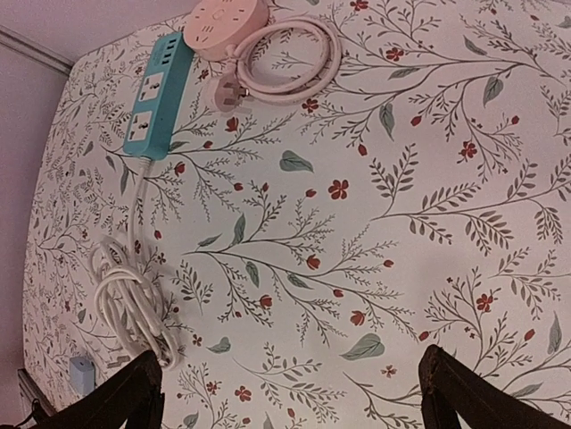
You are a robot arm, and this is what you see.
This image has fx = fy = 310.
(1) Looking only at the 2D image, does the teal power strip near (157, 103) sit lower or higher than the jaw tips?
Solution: Higher
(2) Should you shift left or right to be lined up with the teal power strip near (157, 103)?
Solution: Left
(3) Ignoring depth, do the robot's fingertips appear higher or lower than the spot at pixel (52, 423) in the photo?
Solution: Higher
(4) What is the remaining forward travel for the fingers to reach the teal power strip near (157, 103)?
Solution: 0.258 m
